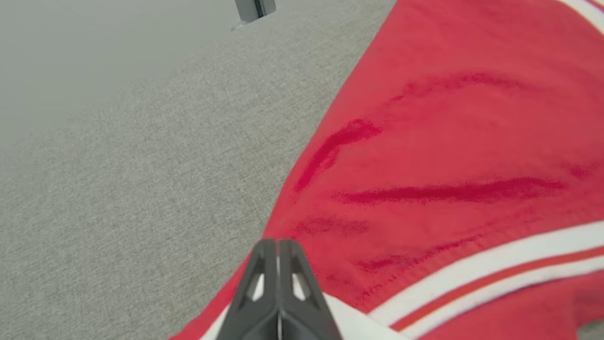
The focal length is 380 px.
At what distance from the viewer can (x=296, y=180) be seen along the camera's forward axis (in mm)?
165

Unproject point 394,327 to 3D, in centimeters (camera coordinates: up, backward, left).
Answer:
(-5.0, -11.6, -3.0)

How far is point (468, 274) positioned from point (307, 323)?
0.08 m

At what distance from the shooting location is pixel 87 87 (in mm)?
605

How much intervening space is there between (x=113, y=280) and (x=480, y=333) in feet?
0.50

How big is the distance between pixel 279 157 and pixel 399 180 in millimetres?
71

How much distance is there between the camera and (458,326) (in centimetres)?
11.4

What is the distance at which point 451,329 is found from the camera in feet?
0.37

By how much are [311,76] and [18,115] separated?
56.3 centimetres

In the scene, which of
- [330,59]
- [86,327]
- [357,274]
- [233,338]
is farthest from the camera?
[330,59]

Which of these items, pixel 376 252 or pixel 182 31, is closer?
pixel 376 252

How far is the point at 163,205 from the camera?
0.19 meters

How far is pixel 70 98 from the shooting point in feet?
1.97

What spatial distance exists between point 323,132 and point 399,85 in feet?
0.14

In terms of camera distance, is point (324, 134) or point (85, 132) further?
point (85, 132)

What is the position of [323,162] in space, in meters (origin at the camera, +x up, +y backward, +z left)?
(0.003, -0.171, -0.009)

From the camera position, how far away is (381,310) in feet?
0.40

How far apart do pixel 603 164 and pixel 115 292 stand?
0.668 ft

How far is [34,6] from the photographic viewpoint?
1.705ft

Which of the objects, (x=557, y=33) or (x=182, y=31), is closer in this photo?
(x=557, y=33)

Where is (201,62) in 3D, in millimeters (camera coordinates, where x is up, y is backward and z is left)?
(82, -303, 78)

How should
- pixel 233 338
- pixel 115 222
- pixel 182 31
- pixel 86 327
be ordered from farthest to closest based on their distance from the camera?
pixel 182 31 > pixel 115 222 > pixel 86 327 > pixel 233 338

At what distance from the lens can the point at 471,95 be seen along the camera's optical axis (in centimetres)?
17.7
